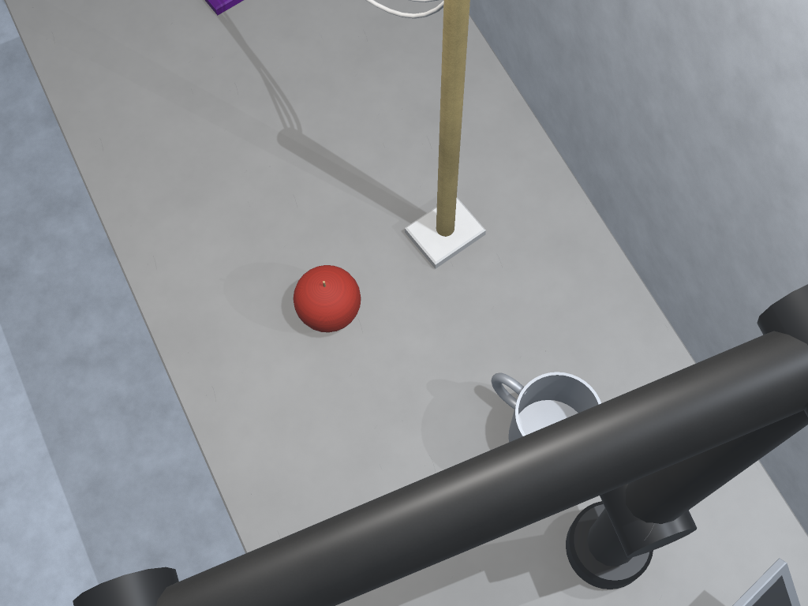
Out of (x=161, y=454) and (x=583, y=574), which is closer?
(x=583, y=574)

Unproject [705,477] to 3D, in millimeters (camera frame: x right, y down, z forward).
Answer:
(211, 123, 750)

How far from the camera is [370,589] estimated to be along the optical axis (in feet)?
2.007

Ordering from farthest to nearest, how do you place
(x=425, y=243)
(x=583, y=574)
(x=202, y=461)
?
(x=202, y=461), (x=425, y=243), (x=583, y=574)

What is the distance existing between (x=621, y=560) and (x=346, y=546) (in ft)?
1.558

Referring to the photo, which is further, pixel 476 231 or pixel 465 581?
pixel 476 231

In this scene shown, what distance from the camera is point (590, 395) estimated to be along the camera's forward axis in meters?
1.058

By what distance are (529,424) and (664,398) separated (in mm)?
529

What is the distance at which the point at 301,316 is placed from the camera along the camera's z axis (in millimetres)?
1131

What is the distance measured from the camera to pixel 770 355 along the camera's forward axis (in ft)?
1.938

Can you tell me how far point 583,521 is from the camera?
3.435 feet

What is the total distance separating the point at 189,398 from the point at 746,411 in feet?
2.269

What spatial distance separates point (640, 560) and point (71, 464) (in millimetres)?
1141

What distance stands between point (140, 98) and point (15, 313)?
2.686 ft

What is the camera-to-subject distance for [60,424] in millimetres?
1872

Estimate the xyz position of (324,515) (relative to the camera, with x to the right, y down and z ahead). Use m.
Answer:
(-0.081, 0.216, 1.087)

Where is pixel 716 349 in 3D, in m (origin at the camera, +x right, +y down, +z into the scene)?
(0.448, 0.067, 1.536)

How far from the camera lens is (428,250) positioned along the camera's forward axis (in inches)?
46.75

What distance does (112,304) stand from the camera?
196.1 centimetres

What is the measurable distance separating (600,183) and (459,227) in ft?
1.759

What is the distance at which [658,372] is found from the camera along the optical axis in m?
1.144

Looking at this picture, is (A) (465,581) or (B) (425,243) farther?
(B) (425,243)

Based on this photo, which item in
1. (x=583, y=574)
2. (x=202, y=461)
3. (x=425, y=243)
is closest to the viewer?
(x=583, y=574)
